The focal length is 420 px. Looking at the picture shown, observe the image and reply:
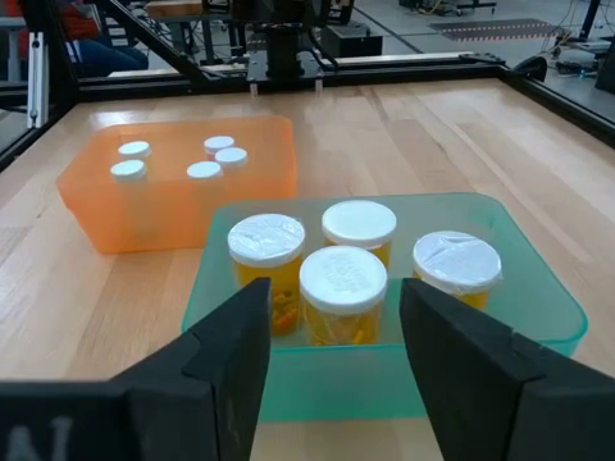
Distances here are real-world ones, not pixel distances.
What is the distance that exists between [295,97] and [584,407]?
650 mm

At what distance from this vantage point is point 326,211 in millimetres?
272

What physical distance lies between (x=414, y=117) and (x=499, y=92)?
0.192m

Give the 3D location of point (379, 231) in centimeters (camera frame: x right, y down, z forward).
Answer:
(4.3, 0.0, 25.0)

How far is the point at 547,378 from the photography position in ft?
0.201

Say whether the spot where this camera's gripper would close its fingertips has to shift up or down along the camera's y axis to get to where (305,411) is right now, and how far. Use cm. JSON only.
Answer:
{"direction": "down", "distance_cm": 7.7}

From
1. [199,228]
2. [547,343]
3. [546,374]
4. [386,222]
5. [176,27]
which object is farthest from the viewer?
[176,27]

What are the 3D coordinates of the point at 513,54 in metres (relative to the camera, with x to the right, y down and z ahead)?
(1.518, -1.302, 3.055)

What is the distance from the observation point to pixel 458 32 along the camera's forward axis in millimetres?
3469

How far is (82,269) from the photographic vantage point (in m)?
0.333

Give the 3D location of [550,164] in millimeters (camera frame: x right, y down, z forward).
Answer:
(273, -74, 465)

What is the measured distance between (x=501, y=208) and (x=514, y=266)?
48mm

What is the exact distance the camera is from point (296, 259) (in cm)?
24.0

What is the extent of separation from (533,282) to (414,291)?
0.152 meters

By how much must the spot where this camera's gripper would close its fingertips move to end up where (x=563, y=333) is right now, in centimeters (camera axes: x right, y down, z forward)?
(10.9, 2.9, 8.2)

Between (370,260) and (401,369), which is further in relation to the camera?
(370,260)

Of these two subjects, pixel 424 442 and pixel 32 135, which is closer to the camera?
pixel 424 442

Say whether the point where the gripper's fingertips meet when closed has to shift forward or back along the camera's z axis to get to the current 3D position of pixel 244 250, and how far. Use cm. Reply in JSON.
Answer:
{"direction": "forward", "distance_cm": 12.8}

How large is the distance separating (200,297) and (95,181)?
0.629 ft

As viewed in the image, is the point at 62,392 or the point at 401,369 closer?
the point at 62,392

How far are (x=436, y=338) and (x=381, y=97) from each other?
0.618 metres

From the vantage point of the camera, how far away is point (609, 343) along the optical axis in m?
0.263

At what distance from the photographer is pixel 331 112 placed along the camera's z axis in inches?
23.91

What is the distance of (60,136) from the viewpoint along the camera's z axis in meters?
0.571

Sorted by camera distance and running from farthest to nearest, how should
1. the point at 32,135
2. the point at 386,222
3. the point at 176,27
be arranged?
the point at 176,27
the point at 32,135
the point at 386,222

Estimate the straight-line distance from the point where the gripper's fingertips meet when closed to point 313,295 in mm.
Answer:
98

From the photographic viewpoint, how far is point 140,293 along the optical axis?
0.308m
